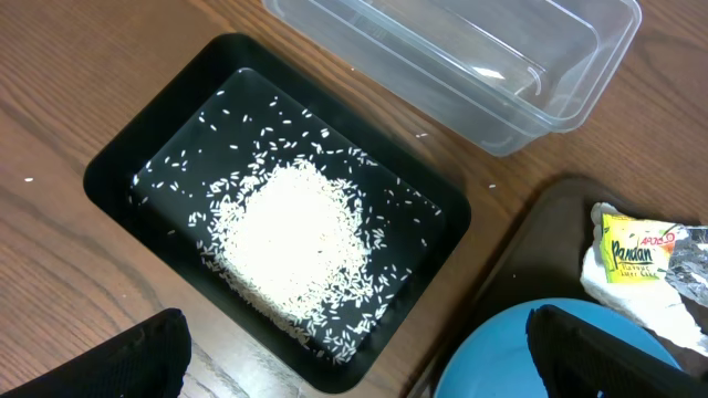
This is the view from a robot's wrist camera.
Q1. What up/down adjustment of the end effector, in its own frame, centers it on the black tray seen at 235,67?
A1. 35 mm up

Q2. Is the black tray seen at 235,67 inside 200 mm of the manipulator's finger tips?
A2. No

